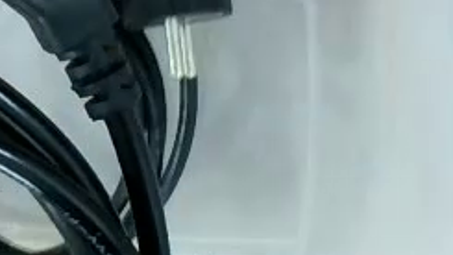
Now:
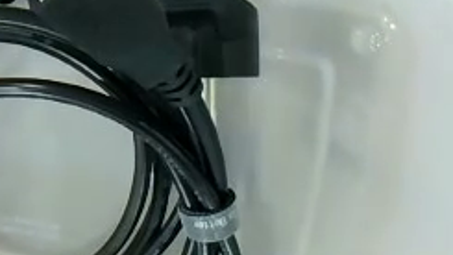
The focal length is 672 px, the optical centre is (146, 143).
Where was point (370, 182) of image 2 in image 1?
[368, 111]
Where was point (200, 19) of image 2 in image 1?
out of view
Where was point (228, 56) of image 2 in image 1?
out of view
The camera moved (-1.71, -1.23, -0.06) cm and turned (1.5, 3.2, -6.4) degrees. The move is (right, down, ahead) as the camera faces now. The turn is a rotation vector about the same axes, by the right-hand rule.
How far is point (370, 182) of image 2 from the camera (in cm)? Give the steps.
Same point in image 1: (368, 111)
Lens distortion: too large to triangulate
Estimated depth ≈ 26.2 cm
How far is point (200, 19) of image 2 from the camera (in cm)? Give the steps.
Same point in image 1: out of view, so can't triangulate
Estimated depth ≈ 21.2 cm
